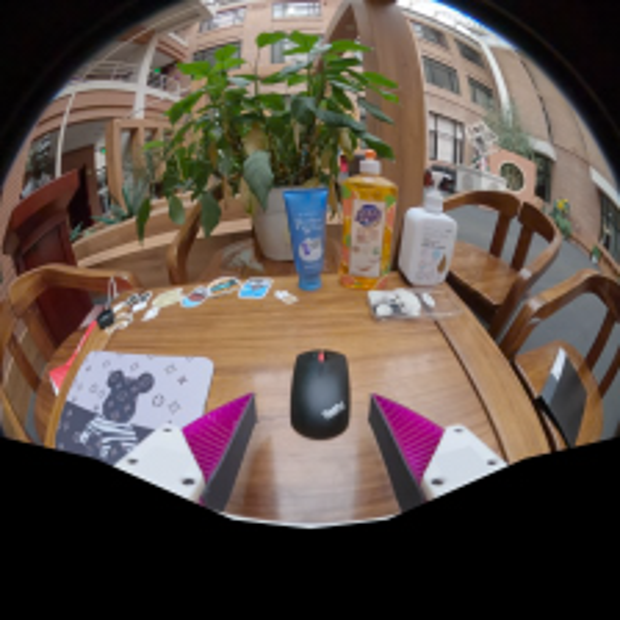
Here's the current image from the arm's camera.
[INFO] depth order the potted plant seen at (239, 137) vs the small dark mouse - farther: the potted plant
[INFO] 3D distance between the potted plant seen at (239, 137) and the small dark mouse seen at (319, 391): 28.1 inches
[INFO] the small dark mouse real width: 2.0 inches
